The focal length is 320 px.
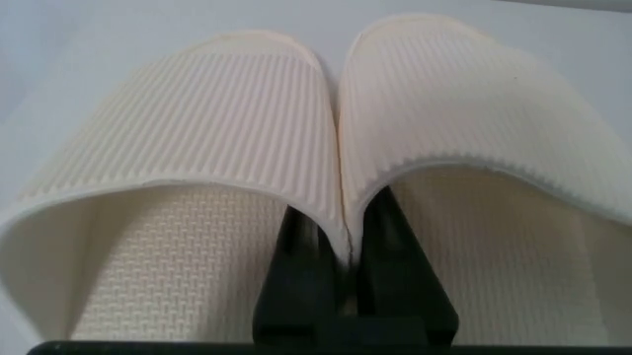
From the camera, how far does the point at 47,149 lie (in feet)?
0.589

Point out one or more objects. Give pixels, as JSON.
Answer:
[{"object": "slippers", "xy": [197, 128]}]
